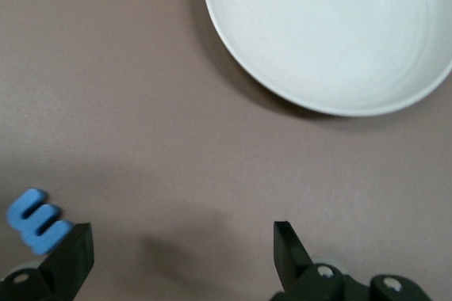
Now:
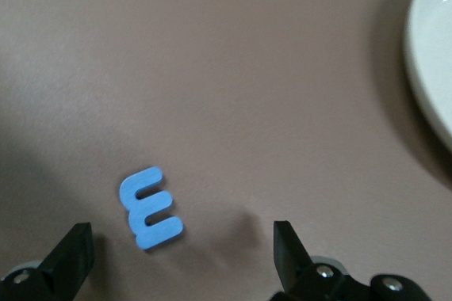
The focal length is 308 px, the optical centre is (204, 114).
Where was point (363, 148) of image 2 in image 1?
[202, 107]
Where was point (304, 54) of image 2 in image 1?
[134, 44]
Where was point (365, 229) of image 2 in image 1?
[217, 171]
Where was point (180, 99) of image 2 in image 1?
[37, 124]
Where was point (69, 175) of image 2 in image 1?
out of view
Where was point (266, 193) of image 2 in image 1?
[131, 173]
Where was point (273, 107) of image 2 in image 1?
[119, 100]
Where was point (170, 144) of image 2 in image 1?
[41, 164]
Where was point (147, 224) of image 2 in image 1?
[41, 234]
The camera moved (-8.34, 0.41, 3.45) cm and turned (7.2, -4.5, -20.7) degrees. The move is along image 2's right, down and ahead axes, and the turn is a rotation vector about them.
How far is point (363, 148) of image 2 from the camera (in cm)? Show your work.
Match in image 1: (202, 107)
Lens distortion: small
Without the rotation = (202, 107) rotated by (-7.2, 4.5, 20.7) degrees = (221, 149)
Disparity in x = 221 − 363 = -142 px
Pixels from centre = 221 − 204 = 17 px
Depth = (focal length × move right − pixels from centre × move ahead) ÷ disparity = (308 × (-8.34) − 17 × 3.45) ÷ (-142) = (-2568.72 − 58.65) ÷ (-142) = -2627.37 ÷ (-142) = 18.5 cm
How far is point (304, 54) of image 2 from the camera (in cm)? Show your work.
Match in image 1: (134, 44)
Lens distortion: small
Without the rotation = (134, 44) rotated by (-7.2, 4.5, 20.7) degrees = (181, 68)
Disparity in x = 181 − 304 = -123 px
Pixels from centre = 181 − 204 = -23 px
Depth = (focal length × move right − pixels from centre × move ahead) ÷ disparity = (308 × (-8.34) − (-23) × 3.45) ÷ (-123) = (-2568.72 − (-79.35)) ÷ (-123) = -2489.37 ÷ (-123) = 20.2 cm
